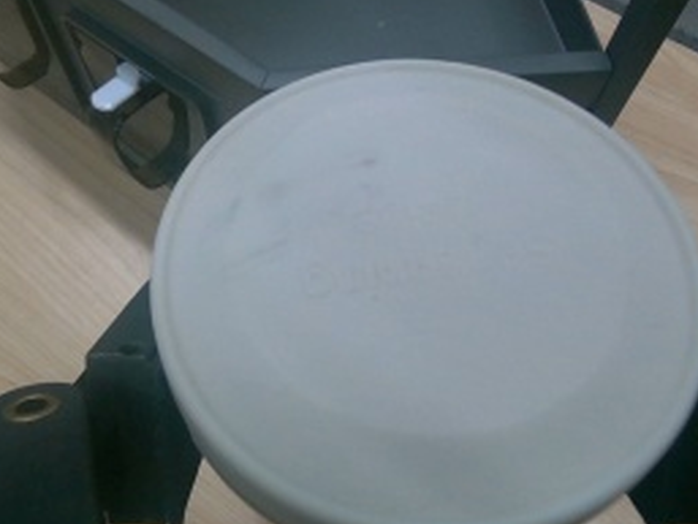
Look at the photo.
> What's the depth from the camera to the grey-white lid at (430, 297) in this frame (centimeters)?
The grey-white lid at (430, 297) sits about 7 centimeters away.
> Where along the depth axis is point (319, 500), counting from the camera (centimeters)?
6 centimeters.
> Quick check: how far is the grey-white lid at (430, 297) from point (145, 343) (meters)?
Best guess: 0.04 meters.
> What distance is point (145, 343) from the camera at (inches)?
Its depth is about 3 inches.
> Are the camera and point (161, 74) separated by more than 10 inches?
No.
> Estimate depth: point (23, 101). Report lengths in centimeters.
I'd estimate 35 centimeters.
